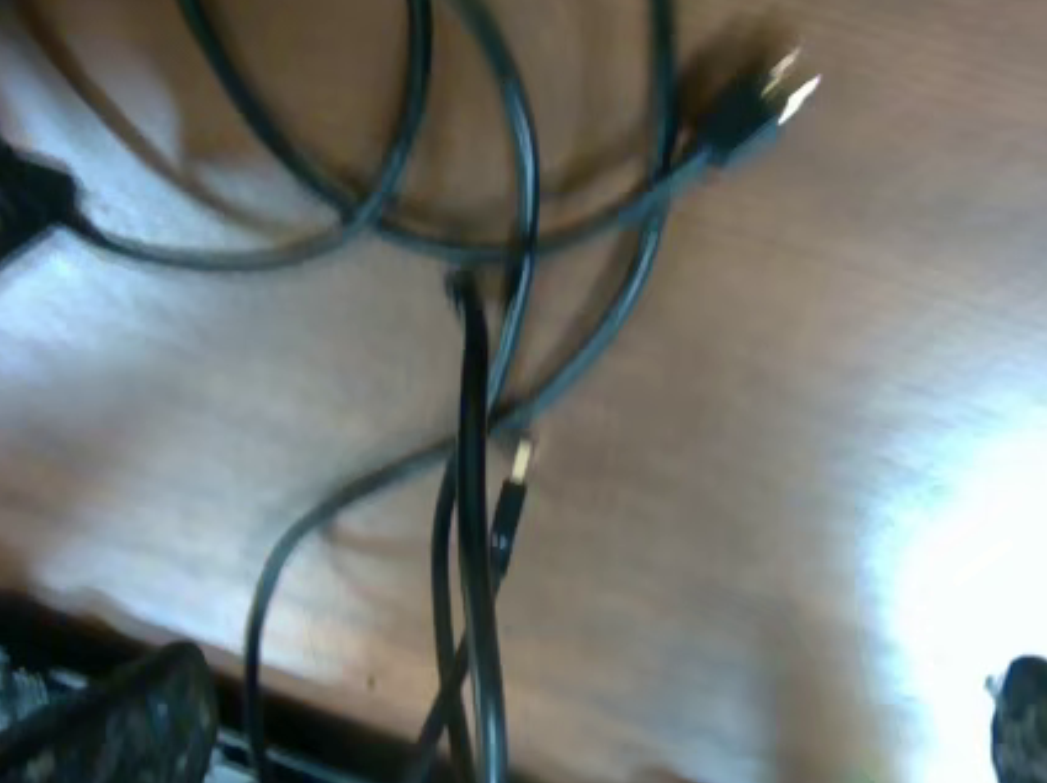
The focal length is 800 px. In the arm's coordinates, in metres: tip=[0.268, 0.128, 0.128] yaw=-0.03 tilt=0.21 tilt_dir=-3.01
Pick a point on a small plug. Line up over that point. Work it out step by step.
Small plug: at (762, 94)
Where the gripper would land: (719, 300)
Error right in the picture ≈ 0.007 m
Error up in the picture ≈ 0.054 m
Picture right, in the arm's axes = (cos(yaw), sin(yaw)) = (cos(-0.03), sin(-0.03)) = (1.000, -0.030)
Picture up, in the arm's axes = (-sin(yaw), cos(yaw)) = (0.030, 1.000)
Move = error right × picture right + error up × picture up = 0.007 × (1.000, -0.030) + 0.054 × (0.030, 1.000) = (0.009, 0.054) m
Target = tip + move = (0.268, 0.128) + (0.009, 0.054) = (0.277, 0.182) m
Length of the move = √(0.009² + 0.054²) = 0.055 m
Already lined up (within 0.02 m)? 0.055 ≥ 0.02, so no
